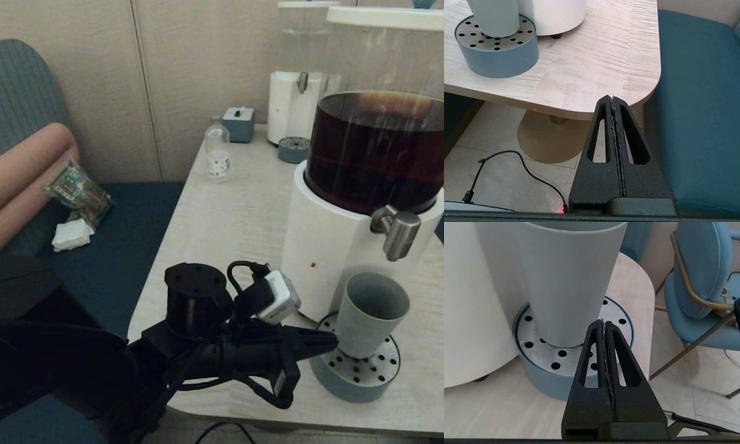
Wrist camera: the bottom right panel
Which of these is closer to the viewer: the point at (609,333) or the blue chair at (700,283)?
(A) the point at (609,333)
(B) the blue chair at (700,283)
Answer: (A)
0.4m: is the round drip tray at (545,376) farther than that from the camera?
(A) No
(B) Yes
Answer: (A)
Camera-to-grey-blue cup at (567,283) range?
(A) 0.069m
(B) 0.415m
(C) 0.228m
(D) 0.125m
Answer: (D)
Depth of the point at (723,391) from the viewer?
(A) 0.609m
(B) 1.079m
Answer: (B)
